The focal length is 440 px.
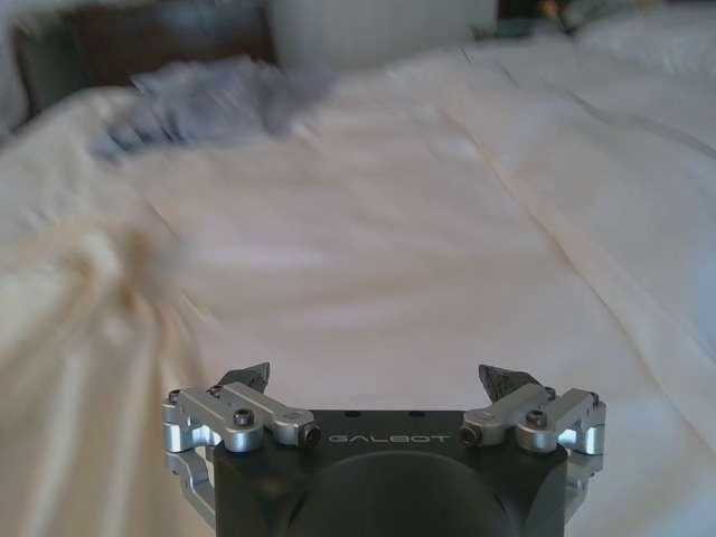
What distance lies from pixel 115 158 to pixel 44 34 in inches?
88.92

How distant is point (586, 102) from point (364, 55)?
279.6cm

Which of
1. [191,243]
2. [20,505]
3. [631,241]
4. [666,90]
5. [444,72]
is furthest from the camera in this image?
[444,72]

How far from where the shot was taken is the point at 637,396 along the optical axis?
1.012 feet

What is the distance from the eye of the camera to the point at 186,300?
0.468 metres

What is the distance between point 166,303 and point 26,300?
0.168 metres

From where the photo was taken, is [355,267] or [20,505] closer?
[20,505]

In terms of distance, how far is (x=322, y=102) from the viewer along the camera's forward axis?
112.1cm

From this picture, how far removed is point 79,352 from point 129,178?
0.453 m

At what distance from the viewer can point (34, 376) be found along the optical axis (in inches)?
15.52

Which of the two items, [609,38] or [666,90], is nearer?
[666,90]

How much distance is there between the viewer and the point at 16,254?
1.913 feet

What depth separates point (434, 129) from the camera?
0.825 metres

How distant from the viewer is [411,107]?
982 mm

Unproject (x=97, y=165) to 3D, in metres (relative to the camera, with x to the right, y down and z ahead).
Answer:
(-0.498, -0.210, 0.852)

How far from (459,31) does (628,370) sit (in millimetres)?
3382

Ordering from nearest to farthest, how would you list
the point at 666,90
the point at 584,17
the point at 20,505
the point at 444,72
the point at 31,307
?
the point at 20,505 → the point at 31,307 → the point at 666,90 → the point at 444,72 → the point at 584,17

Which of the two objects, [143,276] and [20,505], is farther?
[143,276]

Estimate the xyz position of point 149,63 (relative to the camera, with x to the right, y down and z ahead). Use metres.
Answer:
(-1.235, -1.268, 2.642)

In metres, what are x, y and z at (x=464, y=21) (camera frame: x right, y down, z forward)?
(0.790, -1.781, 3.101)

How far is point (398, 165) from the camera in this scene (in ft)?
2.277

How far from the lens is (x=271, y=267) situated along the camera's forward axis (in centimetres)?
50.2

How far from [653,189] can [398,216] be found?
0.900ft
